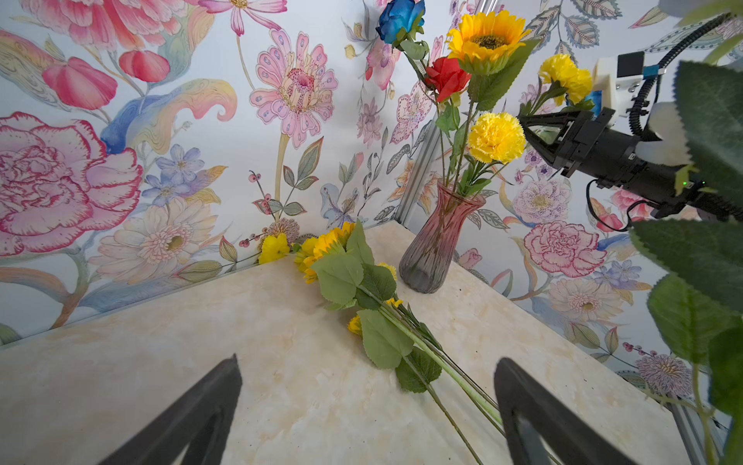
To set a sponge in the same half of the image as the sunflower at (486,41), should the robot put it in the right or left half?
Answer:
right
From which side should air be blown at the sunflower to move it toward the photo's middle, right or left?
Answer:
right
